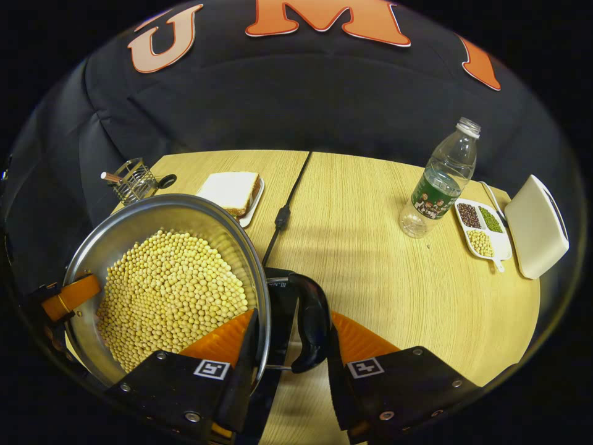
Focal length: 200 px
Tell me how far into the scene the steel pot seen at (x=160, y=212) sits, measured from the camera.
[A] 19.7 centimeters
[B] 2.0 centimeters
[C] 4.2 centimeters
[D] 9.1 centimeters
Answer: A
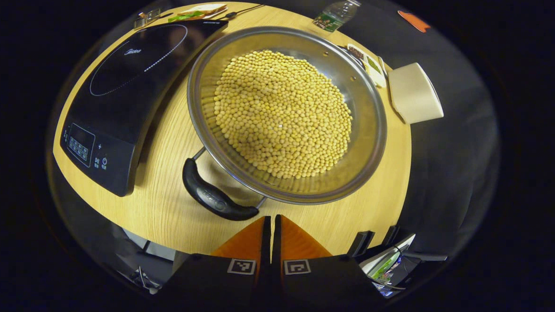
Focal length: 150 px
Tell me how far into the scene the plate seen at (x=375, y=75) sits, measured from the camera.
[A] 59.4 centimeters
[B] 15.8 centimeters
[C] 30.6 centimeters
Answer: C
